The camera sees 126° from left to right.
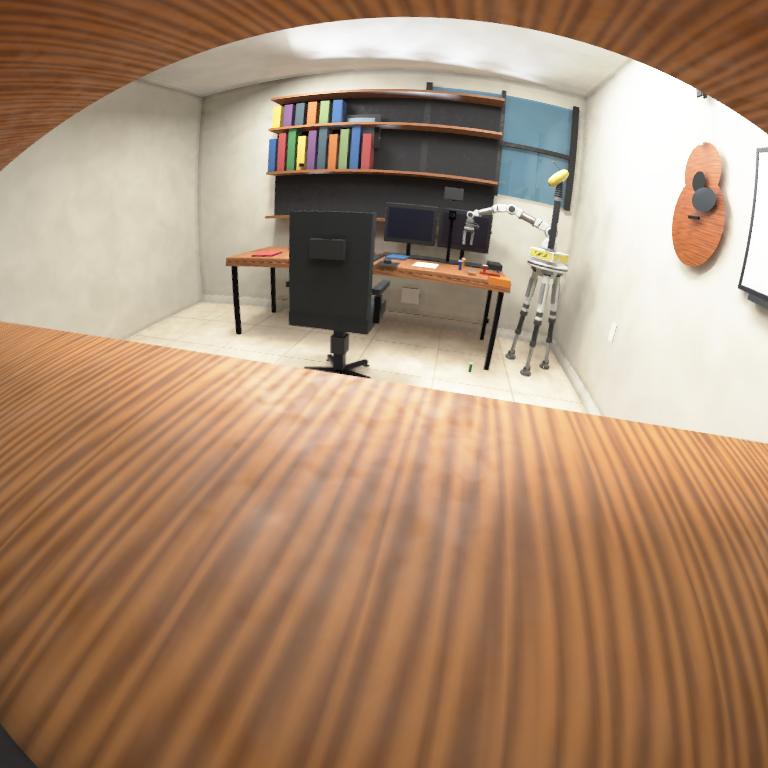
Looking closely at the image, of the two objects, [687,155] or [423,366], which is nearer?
[687,155]

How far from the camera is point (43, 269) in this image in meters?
1.748

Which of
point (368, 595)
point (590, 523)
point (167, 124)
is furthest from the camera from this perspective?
point (167, 124)

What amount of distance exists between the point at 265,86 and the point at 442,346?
3468mm

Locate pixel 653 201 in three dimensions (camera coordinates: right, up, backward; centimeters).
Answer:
(158.6, 107.4, -142.7)

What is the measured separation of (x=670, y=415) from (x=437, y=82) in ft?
11.094

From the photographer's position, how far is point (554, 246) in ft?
7.762

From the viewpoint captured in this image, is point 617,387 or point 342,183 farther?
point 342,183

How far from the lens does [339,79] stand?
2582mm

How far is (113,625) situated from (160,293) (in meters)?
4.111

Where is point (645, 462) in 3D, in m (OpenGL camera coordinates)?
(0.241, -0.072, -0.254)

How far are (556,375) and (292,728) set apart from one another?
3.112m

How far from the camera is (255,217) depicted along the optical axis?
3447mm

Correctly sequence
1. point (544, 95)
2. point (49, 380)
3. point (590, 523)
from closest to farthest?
point (590, 523), point (49, 380), point (544, 95)

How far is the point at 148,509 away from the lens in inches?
7.09

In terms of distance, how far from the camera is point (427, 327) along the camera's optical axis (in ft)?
11.744

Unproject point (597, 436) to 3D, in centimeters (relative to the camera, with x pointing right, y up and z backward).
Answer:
(20.5, -5.0, -29.0)

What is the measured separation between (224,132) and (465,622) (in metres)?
4.560

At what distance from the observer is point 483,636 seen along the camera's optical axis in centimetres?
13.4

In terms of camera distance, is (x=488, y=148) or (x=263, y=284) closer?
(x=488, y=148)

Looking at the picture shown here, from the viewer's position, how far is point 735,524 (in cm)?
17.4

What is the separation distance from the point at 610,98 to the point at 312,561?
3.408m

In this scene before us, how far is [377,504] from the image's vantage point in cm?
21.2
